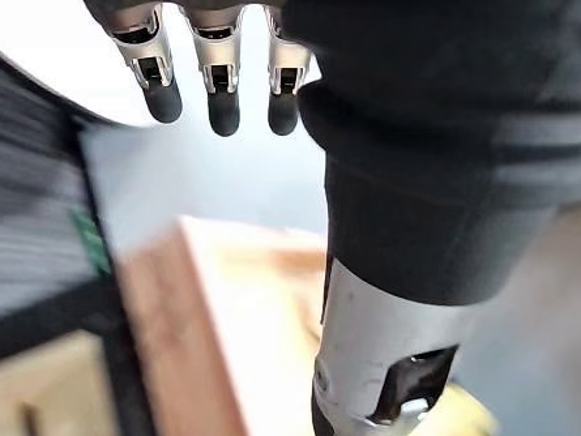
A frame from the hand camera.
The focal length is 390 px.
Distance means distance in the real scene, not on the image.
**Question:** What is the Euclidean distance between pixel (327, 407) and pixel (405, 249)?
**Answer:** about 6.5 centimeters

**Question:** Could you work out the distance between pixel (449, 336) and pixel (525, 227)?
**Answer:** about 3.2 centimeters

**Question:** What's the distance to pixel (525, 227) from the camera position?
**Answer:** about 7.2 centimeters

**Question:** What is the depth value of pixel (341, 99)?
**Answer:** about 6.9 centimeters

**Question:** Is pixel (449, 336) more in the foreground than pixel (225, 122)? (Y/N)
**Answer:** Y

